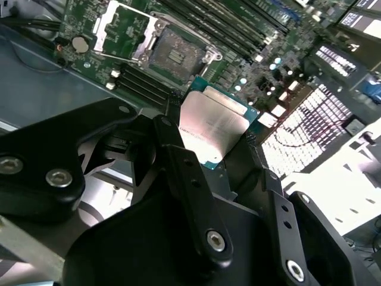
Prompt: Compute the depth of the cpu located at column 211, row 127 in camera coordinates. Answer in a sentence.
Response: The depth of the cpu located at column 211, row 127 is 5.7 in.

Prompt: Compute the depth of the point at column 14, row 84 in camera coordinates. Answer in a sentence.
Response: The depth of the point at column 14, row 84 is 10.1 in.

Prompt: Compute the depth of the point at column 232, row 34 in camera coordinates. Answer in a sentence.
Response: The depth of the point at column 232, row 34 is 11.4 in.

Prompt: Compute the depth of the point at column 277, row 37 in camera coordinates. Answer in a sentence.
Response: The depth of the point at column 277, row 37 is 11.4 in.

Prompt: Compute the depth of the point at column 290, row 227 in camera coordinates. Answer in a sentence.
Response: The depth of the point at column 290, row 227 is 3.3 in.

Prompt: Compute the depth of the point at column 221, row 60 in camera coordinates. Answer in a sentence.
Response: The depth of the point at column 221, row 60 is 12.2 in.

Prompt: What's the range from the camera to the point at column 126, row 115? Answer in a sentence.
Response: Along the camera's viewing axis, the point at column 126, row 115 is 4.1 in out.

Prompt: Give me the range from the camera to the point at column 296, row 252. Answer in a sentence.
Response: Measured from the camera, the point at column 296, row 252 is 2.9 in away.

